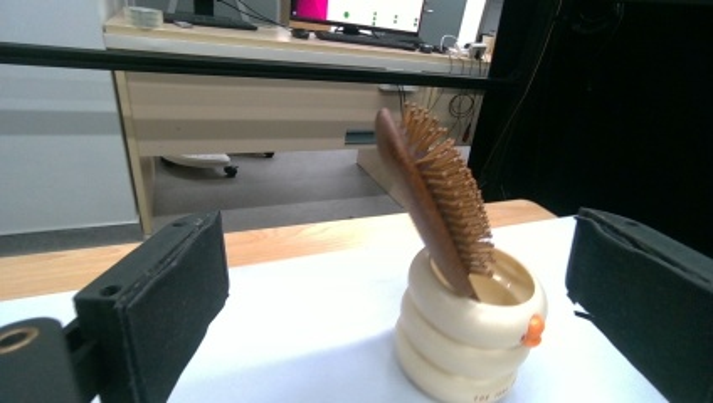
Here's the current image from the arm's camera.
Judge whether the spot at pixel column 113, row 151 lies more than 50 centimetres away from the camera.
Yes
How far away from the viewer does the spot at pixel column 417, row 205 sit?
Looks like 19.8 centimetres.
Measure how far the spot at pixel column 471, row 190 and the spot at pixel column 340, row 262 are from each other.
roughly 23.8 centimetres
